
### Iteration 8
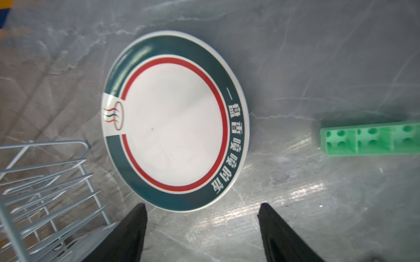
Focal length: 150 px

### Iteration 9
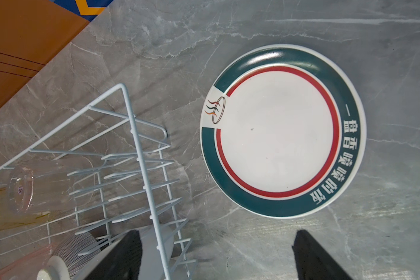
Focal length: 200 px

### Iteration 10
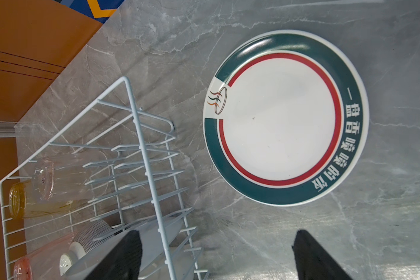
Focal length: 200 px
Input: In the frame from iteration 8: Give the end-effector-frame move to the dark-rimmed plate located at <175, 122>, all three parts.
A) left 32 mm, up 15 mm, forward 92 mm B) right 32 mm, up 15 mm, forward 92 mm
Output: A
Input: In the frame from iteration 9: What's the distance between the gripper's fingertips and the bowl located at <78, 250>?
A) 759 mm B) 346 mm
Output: B
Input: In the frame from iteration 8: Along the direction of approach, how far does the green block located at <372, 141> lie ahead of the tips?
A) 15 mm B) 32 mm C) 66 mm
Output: B
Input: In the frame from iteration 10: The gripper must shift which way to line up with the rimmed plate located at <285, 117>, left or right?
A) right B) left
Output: A
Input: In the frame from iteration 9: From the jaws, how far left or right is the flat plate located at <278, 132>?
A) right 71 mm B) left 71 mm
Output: A
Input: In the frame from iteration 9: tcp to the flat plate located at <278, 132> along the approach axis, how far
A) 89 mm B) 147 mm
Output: B
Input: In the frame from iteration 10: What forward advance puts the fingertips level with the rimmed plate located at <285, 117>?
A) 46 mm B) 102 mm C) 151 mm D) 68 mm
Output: C
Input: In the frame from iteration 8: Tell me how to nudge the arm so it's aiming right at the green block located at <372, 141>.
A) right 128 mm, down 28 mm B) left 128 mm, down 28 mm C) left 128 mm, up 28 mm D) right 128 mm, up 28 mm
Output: D
